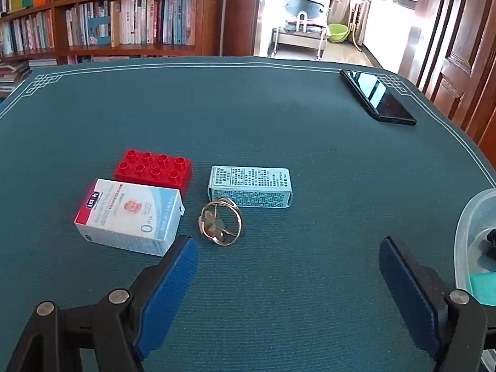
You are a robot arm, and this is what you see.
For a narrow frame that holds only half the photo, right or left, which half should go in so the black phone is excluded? left
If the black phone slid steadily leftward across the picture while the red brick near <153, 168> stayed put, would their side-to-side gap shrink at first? yes
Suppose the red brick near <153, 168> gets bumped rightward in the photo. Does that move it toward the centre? yes
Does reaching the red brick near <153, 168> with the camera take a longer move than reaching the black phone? no
